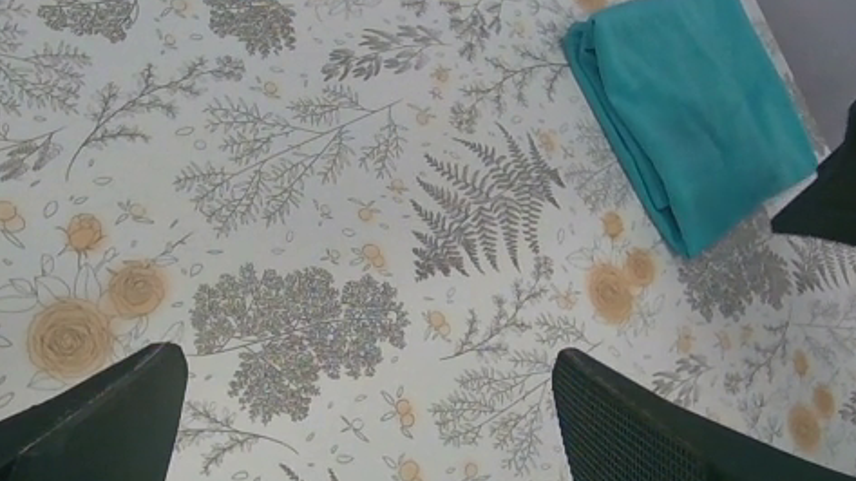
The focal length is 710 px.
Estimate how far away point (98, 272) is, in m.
0.361
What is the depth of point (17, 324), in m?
0.338
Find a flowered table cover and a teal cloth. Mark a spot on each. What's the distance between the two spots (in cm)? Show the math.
Flowered table cover: pixel (225, 96), depth ≈ 42.0 cm
Teal cloth: pixel (683, 87), depth ≈ 58.0 cm
Difference in the image plane ≈ 34.7 cm
Depth difference = 58.0 - 42.0 = 16.0 cm
Distance = √(difference in the image plane² + depth difference²) = √(34.7² + 16.0²) = 38.2 cm
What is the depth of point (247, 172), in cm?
41.3
